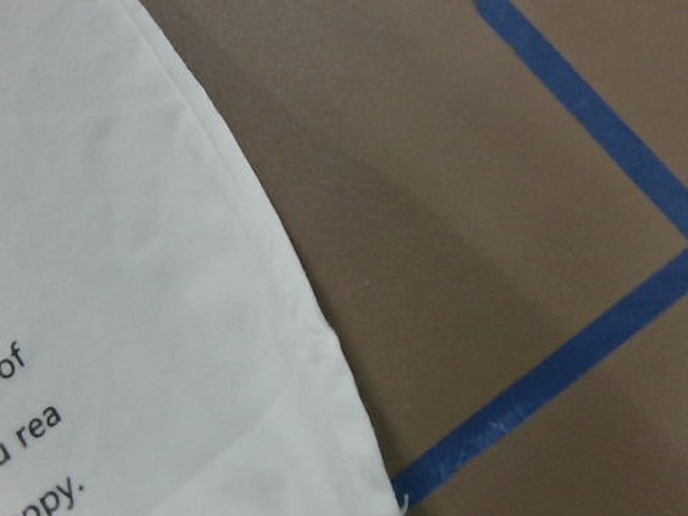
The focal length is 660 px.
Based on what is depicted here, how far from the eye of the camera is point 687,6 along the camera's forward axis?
0.671 ft

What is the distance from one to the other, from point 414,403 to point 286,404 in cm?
3.9

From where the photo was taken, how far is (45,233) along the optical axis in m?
0.224

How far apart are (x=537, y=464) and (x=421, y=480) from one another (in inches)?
1.34

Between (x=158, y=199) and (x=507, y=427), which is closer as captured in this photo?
(x=507, y=427)

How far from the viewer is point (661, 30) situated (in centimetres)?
20.5

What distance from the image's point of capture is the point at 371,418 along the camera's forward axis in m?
0.204

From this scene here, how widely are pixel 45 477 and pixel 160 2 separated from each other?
166 mm

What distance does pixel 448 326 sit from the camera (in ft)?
0.670

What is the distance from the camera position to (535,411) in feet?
0.651

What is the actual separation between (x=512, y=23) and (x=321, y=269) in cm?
9.9

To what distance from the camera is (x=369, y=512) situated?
181 millimetres

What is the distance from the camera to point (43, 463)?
0.709 feet

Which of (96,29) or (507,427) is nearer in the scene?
(507,427)

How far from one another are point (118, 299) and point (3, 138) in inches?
2.89

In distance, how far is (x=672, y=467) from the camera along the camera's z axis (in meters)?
0.192

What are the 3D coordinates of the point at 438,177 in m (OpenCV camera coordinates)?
(0.030, -0.025, 0.210)

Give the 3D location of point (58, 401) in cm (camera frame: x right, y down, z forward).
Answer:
(-9.4, 4.7, 21.8)

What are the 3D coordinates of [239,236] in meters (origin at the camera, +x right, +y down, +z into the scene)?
(-0.034, -0.007, 0.214)

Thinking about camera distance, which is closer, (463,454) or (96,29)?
(463,454)

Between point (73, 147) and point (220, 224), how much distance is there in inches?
2.39
